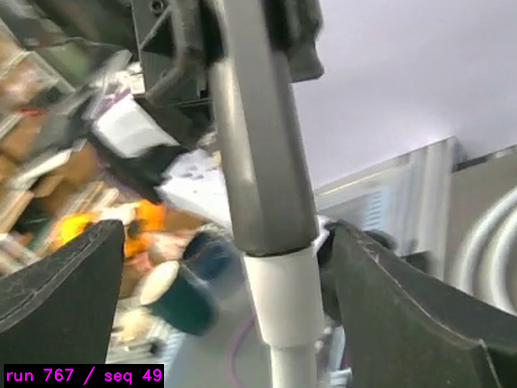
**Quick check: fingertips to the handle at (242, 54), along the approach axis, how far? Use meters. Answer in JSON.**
{"answer_m": 0.035}

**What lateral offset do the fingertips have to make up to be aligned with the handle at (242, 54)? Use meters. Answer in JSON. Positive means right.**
{"right_m": 0.004}

